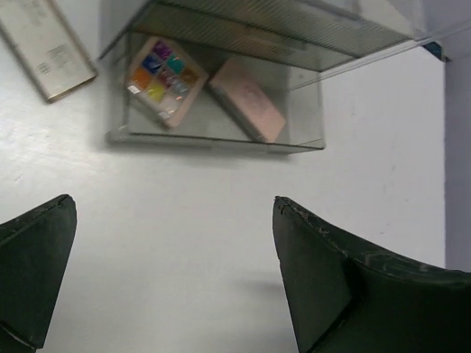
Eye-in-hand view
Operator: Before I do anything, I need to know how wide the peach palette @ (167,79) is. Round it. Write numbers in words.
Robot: Seven centimetres
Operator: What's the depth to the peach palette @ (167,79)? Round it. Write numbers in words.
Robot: Thirty-five centimetres
